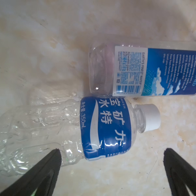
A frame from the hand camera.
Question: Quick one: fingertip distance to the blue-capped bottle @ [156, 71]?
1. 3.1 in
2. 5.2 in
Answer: 1.

